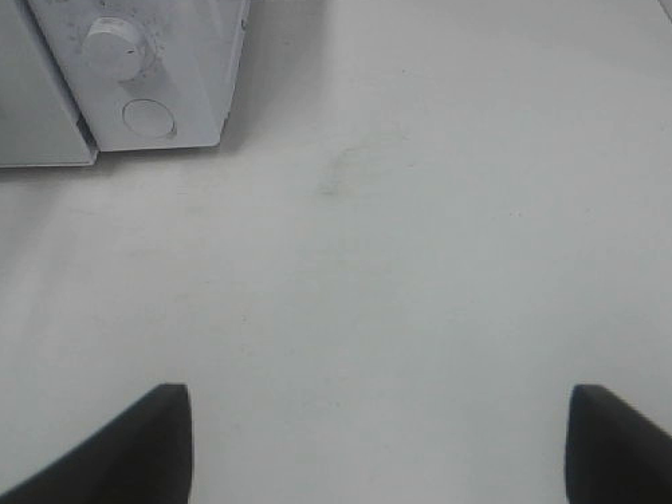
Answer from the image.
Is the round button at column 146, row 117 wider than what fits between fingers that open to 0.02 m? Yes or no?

Yes

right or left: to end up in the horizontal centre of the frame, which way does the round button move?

right

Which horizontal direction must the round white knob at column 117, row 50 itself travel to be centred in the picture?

right

